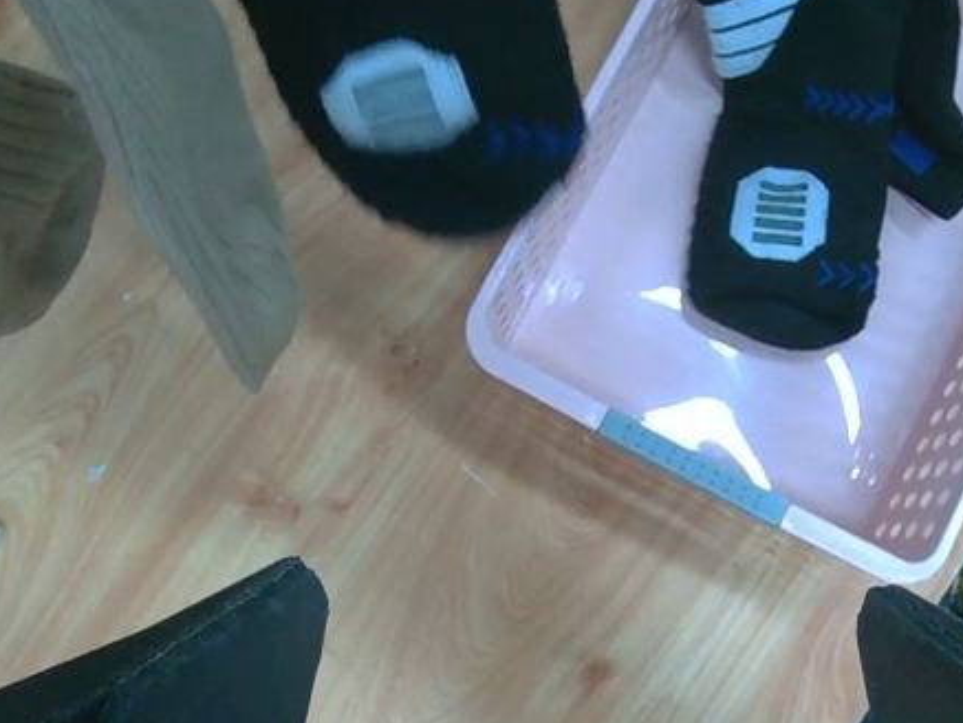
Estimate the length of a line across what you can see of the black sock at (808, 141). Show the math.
Real span ≈ 8.1 cm
Edges: (715, 135), (889, 148)
Span in the image = √((889 − 715)² + (148 − 135)²) = 174 px
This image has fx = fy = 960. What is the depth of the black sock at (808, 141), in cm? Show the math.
Depth = focal length × real span ÷ span in the image = 960 × 8.1 ÷ 174 = 44.7 cm
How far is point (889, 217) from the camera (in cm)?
46.6
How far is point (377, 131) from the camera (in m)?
0.24
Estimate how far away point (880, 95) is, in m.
0.42
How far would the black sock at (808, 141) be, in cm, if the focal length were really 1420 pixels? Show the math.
Depth = focal length × real span ÷ span in the image = 1420 × 8.1 ÷ 174 = 66.1 cm
